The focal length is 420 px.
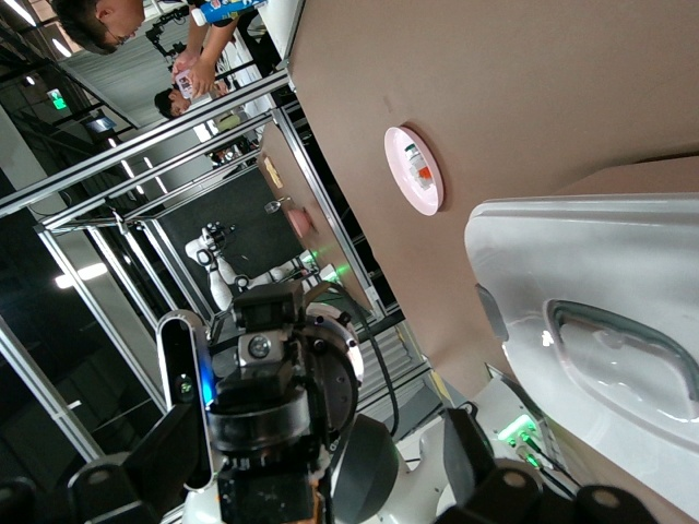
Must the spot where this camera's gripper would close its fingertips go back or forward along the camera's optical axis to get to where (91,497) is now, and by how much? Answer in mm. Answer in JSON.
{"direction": "back", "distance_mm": 66}

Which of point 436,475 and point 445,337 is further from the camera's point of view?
point 445,337

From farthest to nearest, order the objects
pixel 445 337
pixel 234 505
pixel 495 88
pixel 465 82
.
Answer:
pixel 445 337 > pixel 465 82 > pixel 495 88 > pixel 234 505

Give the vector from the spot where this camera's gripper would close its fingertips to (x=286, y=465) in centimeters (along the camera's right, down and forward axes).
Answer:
(-2.4, 4.9, 6.3)

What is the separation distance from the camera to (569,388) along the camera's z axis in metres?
0.355

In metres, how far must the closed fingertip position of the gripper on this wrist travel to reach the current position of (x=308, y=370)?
0.114

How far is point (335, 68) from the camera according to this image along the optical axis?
3.013 ft

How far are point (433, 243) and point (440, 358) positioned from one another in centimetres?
57.9

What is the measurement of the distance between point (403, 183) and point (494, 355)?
42.0cm

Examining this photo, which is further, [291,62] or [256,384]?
[291,62]

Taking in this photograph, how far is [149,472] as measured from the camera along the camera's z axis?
0.115m

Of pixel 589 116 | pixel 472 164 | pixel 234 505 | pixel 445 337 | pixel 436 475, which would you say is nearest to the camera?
pixel 234 505

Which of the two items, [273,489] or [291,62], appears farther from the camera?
[291,62]

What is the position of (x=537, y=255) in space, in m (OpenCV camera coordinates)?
(0.132, -0.005, 0.299)

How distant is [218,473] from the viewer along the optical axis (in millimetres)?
230

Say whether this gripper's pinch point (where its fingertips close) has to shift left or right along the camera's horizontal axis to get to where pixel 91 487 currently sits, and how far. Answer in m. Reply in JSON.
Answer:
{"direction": "left", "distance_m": 0.052}

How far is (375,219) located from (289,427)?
41.20 inches

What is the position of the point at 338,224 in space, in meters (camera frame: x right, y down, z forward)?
(-0.068, -0.188, 2.027)

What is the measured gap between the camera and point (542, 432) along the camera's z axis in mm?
862

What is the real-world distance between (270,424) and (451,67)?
499 mm

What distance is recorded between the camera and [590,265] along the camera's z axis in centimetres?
25.5

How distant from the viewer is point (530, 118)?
45.9cm

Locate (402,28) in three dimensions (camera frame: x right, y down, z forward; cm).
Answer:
(7.2, -33.8, 60.3)

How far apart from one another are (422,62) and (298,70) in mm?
699

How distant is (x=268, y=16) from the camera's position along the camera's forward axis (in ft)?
3.974

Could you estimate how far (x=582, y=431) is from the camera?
0.369 metres

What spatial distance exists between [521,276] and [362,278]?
5.672 ft
